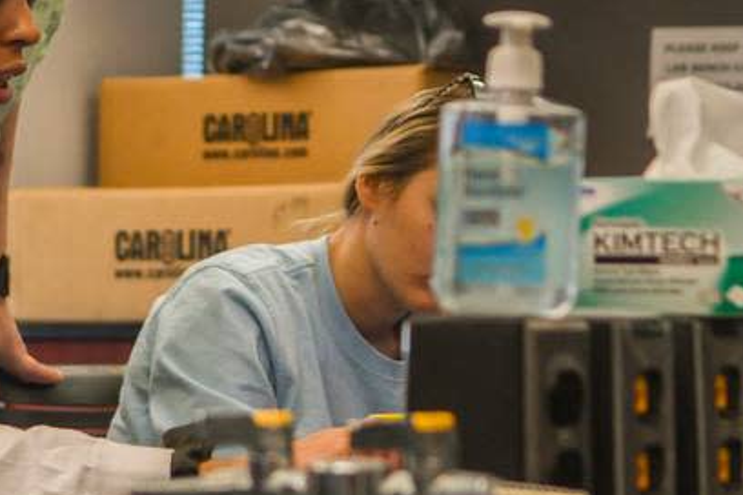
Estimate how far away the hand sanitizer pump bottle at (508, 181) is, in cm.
120.6
